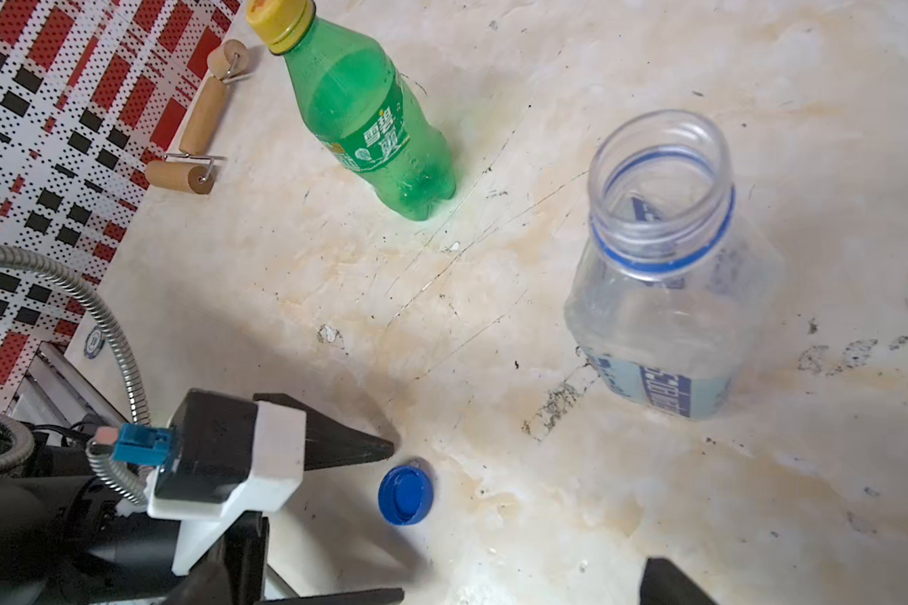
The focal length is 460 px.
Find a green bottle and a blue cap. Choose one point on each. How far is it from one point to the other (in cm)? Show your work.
Green bottle: pixel (361, 114), depth: about 25.8 cm
Blue cap: pixel (406, 484), depth: about 28.3 cm
Gap across the image: about 20.5 cm
Depth gap = 28.3 - 25.8 = 2.5 cm
Distance = sqrt(gap across the image^2 + depth gap^2) = sqrt(20.5^2 + 2.5^2) = 20.7 cm
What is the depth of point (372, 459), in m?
0.28
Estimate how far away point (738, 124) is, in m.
0.26
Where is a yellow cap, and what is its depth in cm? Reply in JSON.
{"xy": [280, 12], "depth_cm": 21.9}
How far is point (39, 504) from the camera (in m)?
0.19
